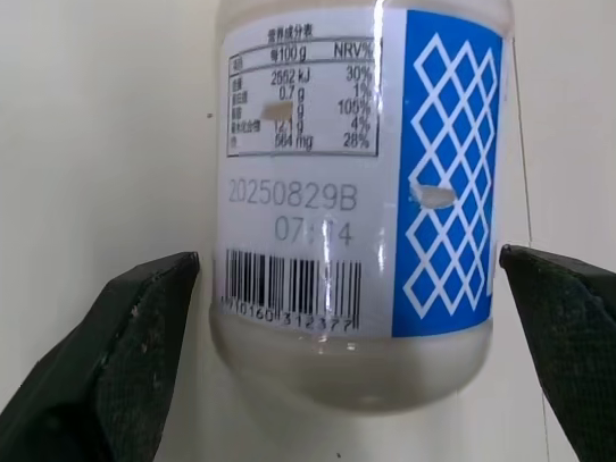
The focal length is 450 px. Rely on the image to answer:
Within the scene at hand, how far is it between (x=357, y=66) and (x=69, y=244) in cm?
7.1

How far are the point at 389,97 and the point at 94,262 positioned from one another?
7.2 centimetres

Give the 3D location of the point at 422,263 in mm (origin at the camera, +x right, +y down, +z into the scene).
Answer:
(20, 6, 77)

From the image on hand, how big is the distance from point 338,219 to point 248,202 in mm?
17

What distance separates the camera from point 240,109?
79 millimetres

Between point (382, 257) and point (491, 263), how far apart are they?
1.26 inches

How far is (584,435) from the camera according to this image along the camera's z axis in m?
0.072

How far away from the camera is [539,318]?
84 mm

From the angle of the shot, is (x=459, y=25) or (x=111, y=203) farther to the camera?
(x=111, y=203)

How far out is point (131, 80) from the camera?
99 millimetres

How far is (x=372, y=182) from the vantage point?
7.3 cm

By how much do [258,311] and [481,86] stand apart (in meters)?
0.057

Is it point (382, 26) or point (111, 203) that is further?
point (111, 203)

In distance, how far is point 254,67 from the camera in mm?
77

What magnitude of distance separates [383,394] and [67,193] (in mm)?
77

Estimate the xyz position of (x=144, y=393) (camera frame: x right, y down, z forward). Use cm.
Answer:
(-2.5, 2.5, 7.0)

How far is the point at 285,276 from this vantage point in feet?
0.251

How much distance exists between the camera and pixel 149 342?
71mm

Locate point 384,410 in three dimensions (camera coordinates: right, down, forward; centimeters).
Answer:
(1.4, 3.2, 8.1)

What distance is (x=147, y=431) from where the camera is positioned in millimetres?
70

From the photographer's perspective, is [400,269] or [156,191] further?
[156,191]
